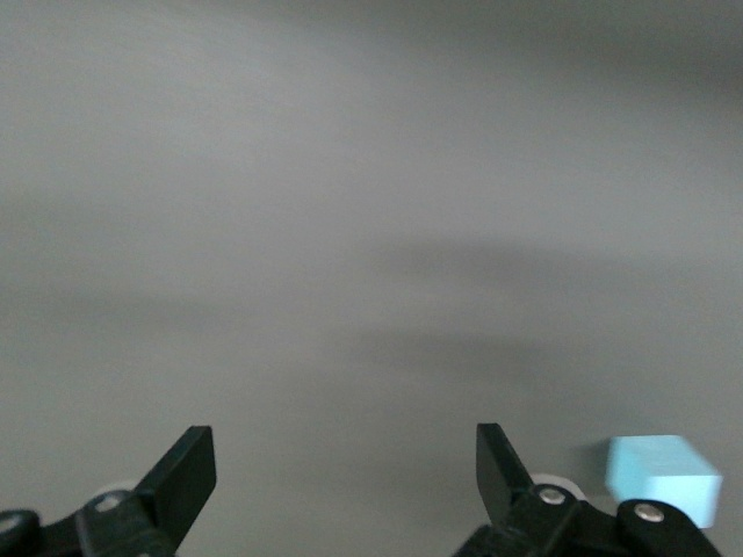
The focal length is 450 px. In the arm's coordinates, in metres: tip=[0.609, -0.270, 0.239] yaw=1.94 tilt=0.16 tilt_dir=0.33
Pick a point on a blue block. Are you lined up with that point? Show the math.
Blue block: pixel (654, 467)
Spot straight below the gripper: (365, 284)
Gap right in the image ≈ 0.253 m
Gap up in the image ≈ -0.158 m
Image right, in the arm's axes = (cos(yaw), sin(yaw)) = (cos(1.94), sin(1.94)) = (-0.361, 0.933)
Image up, in the arm's axes = (-sin(yaw), cos(yaw)) = (-0.933, -0.361)
Move = gap right × image right + gap up × image up = 0.253 × (-0.361, 0.933) + (-0.158) × (-0.933, -0.361) = (0.056, 0.293) m
New position = tip + move = (0.609, -0.270) + (0.056, 0.293) = (0.665, 0.023) m
Distance to move = √(0.056² + 0.293²) = 0.298 m
Lined up (within 0.02 m)? 0.298 ≥ 0.02, so no
